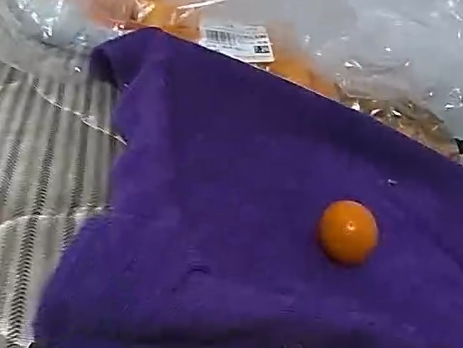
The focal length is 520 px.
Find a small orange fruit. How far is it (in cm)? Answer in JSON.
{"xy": [348, 231], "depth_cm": 24.3}
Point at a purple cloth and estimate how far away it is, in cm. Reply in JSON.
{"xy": [204, 269], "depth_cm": 16.1}
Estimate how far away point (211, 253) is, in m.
0.222
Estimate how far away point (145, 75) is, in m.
0.260
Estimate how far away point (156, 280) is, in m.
0.150
